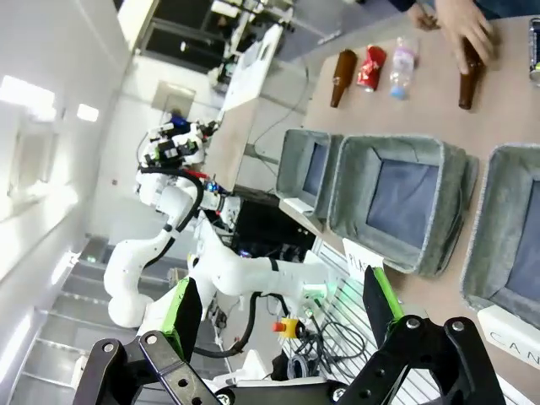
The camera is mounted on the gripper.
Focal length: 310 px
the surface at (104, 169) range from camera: 533.2cm
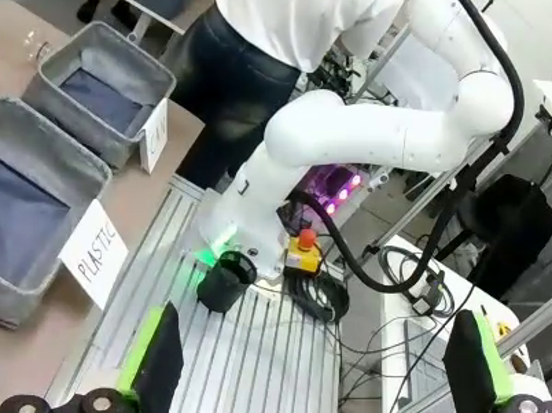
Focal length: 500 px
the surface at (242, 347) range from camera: 93.6cm
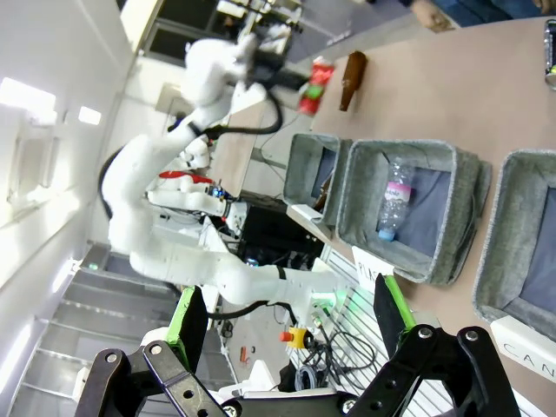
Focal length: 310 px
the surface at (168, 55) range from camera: 511.0cm
